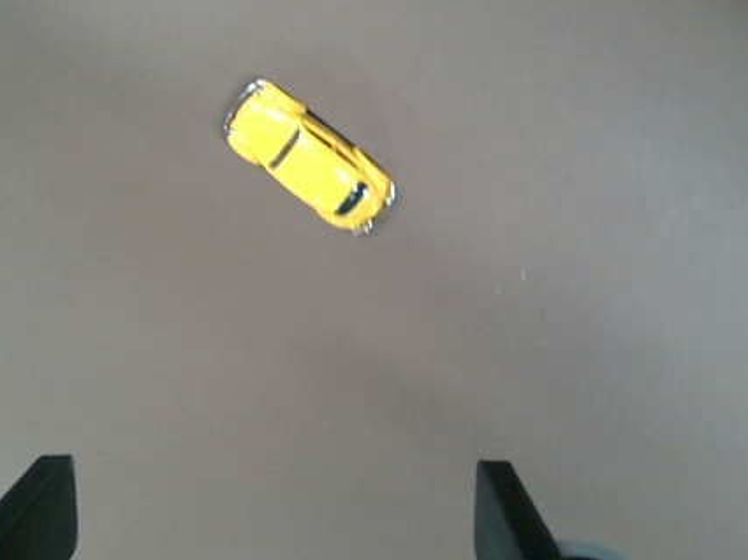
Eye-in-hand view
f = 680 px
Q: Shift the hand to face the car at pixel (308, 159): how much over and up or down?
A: About 0.003m right and 0.071m up.
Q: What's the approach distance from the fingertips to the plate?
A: The camera can't see the plate from here.
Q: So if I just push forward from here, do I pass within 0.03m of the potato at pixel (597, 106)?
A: I'd need a view that shows the potato, and this one doesn't.
